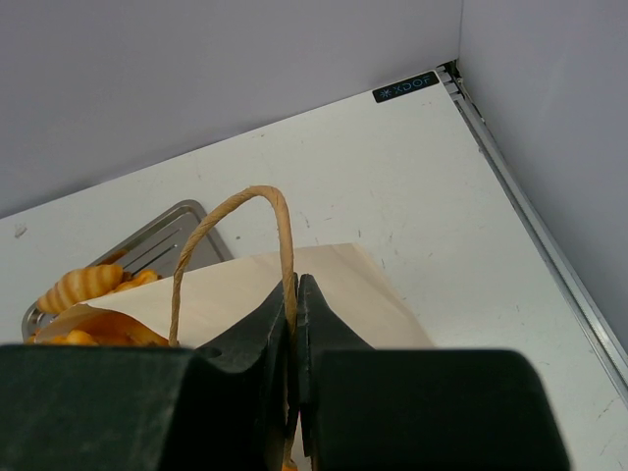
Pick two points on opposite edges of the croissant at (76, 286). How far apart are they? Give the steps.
True span ≈ 14.2 cm
Opposite edges: (37, 303), (122, 268)
Span in pixels = √((122 - 37)² + (303 - 268)²) = 92 px
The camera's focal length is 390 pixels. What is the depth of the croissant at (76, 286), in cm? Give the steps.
Depth = focal length × true span / span in pixels = 390 × 14.2 / 92 = 60.2 cm
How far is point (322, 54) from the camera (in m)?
0.606
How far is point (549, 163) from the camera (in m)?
0.474
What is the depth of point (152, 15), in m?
0.512
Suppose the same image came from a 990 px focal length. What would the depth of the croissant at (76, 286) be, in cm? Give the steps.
Depth = focal length × true span / span in pixels = 990 × 14.2 / 92 = 152.8 cm
